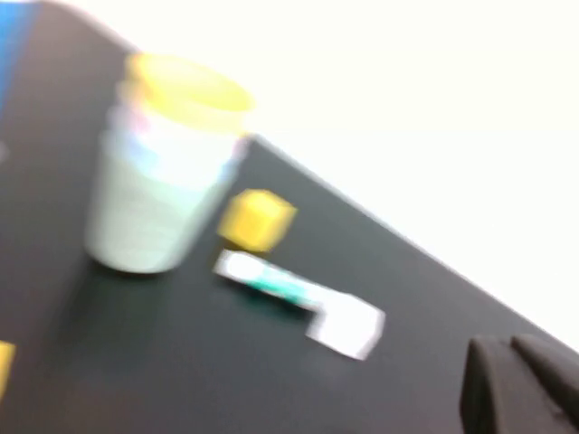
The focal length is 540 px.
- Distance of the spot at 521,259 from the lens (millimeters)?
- 629 mm
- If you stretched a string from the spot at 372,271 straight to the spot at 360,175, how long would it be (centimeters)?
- 19.8 cm
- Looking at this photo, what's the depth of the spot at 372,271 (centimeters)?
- 47.5 cm
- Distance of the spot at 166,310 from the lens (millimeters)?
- 334 mm
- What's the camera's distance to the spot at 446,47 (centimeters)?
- 58.9 cm
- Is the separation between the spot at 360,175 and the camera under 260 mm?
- No
